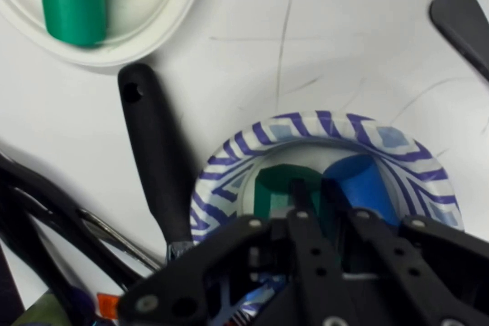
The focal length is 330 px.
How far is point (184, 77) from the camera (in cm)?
20.7
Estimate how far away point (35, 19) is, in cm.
20.1
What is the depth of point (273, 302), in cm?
8.7
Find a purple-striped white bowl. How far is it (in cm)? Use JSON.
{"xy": [353, 132], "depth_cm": 14.1}
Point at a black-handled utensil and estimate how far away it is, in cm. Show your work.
Location: (164, 164)
Endpoints: (136, 165), (186, 151)
Span in the image = √((186 − 136)² + (165 − 151)²) = 52 px
True span ≈ 3.2 cm
Depth = focal length × true span / span in the image = 330 × 3.2 / 52 = 20.3 cm
